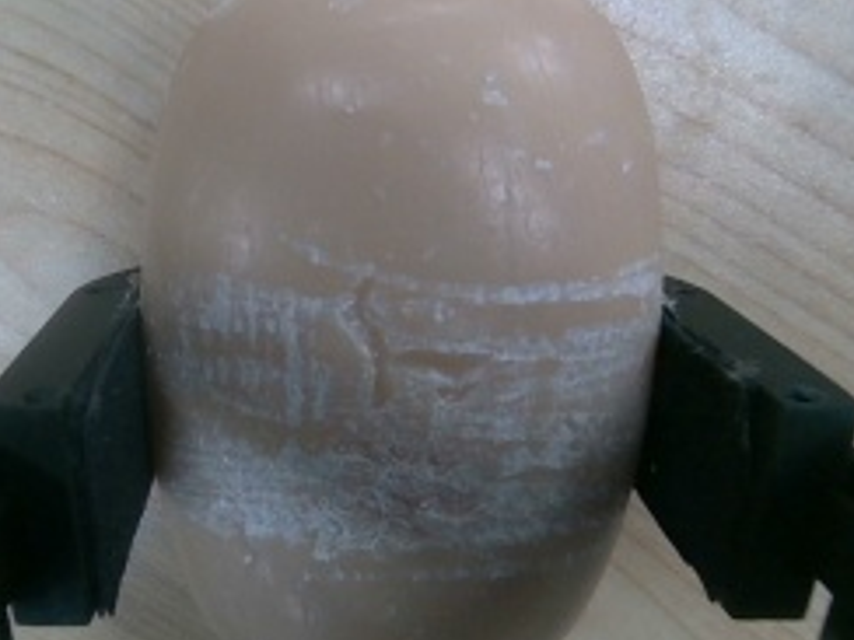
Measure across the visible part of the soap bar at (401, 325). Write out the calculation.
True span ≈ 5.3 cm
Edges: (148, 325), (656, 325)
Span in pixels = 656 - 148 = 508 px
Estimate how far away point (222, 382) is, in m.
0.07
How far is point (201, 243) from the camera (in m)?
0.07
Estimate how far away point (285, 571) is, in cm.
7.9
